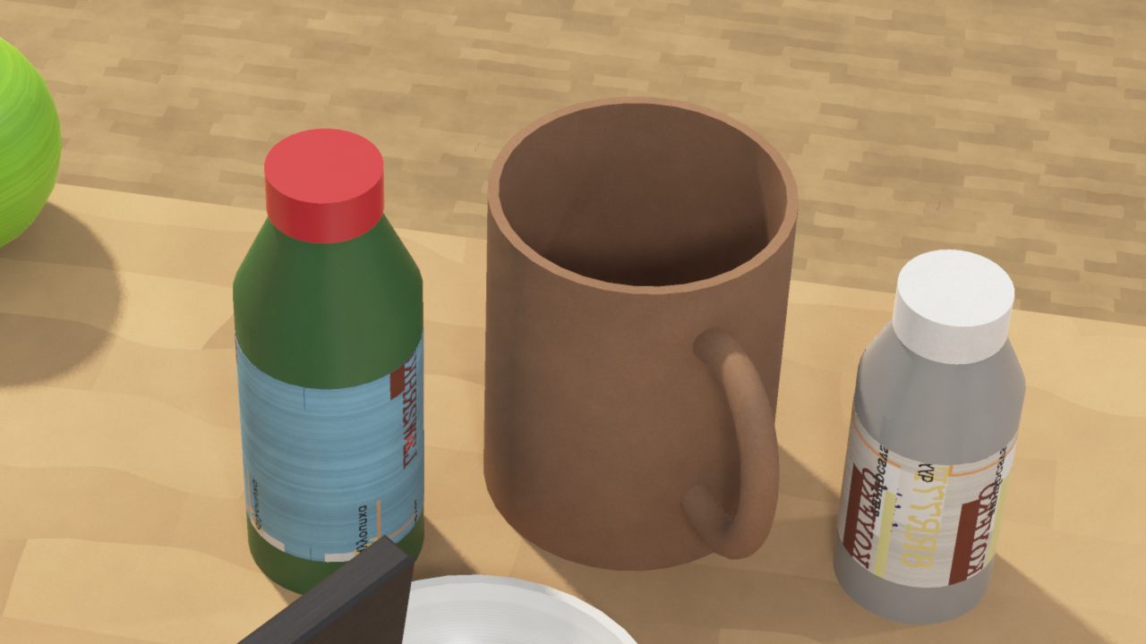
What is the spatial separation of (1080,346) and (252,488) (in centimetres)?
26.4

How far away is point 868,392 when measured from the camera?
2.493 ft

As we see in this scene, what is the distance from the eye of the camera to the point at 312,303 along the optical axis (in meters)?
0.733

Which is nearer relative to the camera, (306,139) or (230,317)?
(306,139)

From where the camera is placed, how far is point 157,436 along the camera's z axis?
0.844 m

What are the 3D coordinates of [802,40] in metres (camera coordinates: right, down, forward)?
(0.189, -0.231, 2.383)

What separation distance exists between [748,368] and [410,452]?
9.8 centimetres

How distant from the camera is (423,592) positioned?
0.768 m

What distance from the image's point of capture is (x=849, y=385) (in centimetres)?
86.9

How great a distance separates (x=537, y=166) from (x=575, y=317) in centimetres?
6.5

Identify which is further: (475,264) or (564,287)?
(475,264)

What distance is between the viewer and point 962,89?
234.0 centimetres

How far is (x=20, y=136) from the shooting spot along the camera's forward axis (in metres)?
0.863

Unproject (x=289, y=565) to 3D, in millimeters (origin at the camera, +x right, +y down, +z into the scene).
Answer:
(-78, 67, 794)

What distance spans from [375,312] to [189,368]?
14.4 cm

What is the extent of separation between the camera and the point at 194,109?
229.0 cm
